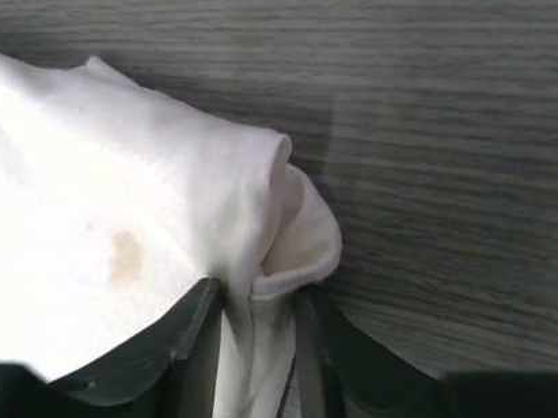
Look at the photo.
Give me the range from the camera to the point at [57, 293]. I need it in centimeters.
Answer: 18.4 centimeters
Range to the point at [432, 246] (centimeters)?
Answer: 13.5 centimeters
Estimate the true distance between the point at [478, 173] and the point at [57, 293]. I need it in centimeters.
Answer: 14.3 centimeters
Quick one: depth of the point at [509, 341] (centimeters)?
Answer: 13.0 centimeters
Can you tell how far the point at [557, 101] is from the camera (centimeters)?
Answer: 11.7 centimeters
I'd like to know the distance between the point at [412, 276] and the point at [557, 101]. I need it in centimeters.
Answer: 5.3 centimeters
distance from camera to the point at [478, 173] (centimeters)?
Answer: 12.7 centimeters
